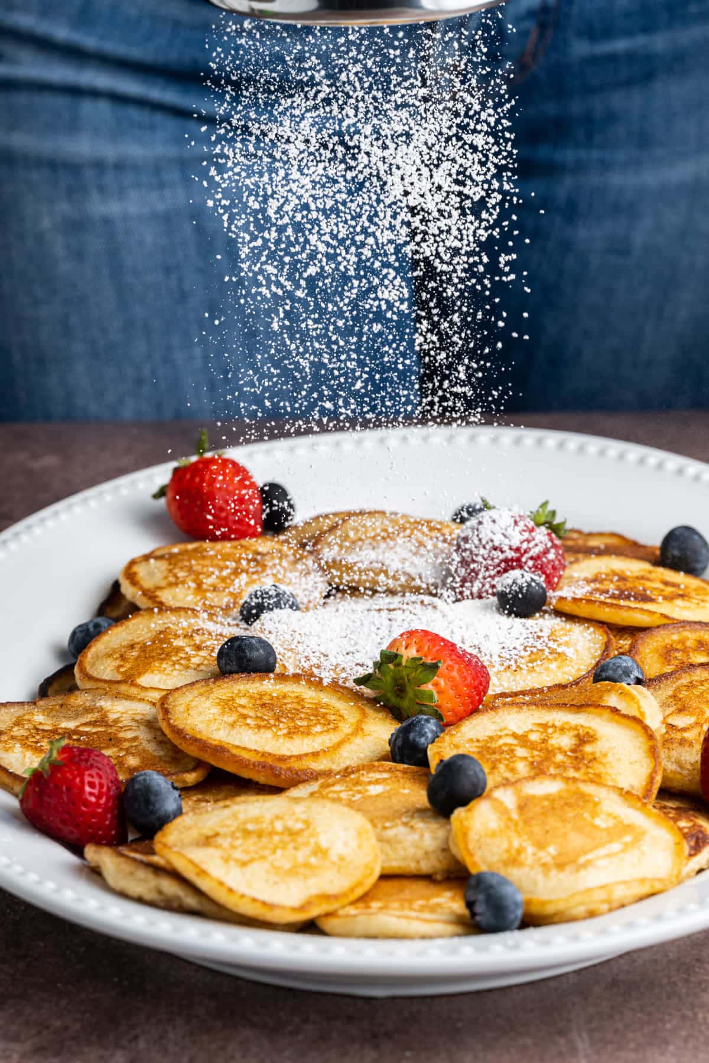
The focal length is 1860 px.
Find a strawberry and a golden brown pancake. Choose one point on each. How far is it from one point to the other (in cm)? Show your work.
Strawberry: pixel (428, 678), depth: about 51.7 cm
Golden brown pancake: pixel (275, 727), depth: about 51.7 cm
Offset in the image plane: about 4.5 cm
Depth offset = 51.7 - 51.7 = 0.0 cm
Distance = sqrt(offset in the image plane^2 + depth offset^2) = sqrt(4.5^2 + 0.0^2) = 4.5 cm
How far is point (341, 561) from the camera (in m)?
0.640
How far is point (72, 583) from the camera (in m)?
0.641
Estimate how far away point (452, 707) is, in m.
0.526
